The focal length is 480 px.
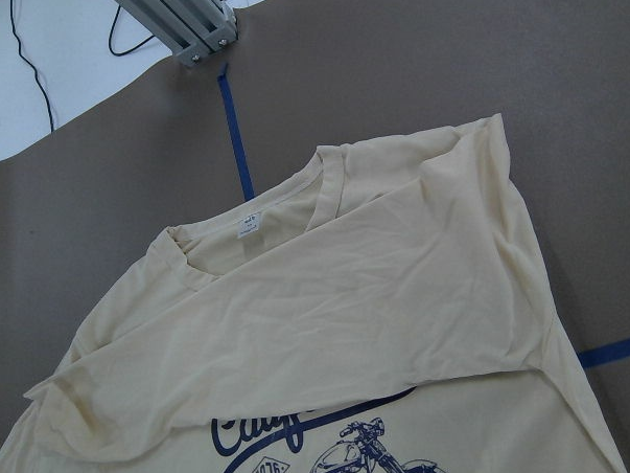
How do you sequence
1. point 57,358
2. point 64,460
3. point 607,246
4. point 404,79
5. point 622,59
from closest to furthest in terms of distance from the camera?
point 607,246, point 622,59, point 404,79, point 64,460, point 57,358

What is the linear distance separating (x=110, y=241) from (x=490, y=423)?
390mm

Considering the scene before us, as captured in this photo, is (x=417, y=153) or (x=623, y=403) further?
(x=417, y=153)

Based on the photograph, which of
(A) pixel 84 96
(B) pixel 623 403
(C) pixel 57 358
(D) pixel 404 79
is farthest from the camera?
(A) pixel 84 96

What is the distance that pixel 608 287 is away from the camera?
0.988 ft

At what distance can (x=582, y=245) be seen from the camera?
12.37 inches

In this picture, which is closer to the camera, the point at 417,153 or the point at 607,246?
the point at 607,246

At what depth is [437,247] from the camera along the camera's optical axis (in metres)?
0.35

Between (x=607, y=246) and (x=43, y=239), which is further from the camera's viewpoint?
(x=43, y=239)

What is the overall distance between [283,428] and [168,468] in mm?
113

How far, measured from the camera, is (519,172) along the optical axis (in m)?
0.34

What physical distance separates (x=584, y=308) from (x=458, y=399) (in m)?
0.10

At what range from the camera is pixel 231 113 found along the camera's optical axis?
1.534 ft

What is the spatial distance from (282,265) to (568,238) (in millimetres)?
212

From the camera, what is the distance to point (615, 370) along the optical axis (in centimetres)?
28.8

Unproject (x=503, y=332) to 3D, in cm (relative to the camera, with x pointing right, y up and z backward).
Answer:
(12.3, -6.2, -31.4)

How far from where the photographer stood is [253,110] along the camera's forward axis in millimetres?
458

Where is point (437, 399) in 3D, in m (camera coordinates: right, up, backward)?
(0.082, -0.110, -0.325)

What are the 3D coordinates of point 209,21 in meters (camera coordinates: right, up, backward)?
(-0.099, 0.202, -0.455)

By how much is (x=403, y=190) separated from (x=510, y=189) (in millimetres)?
76

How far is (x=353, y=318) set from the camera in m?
0.36

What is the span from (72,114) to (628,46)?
28.26 inches

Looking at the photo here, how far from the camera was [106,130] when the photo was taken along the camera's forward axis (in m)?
0.54
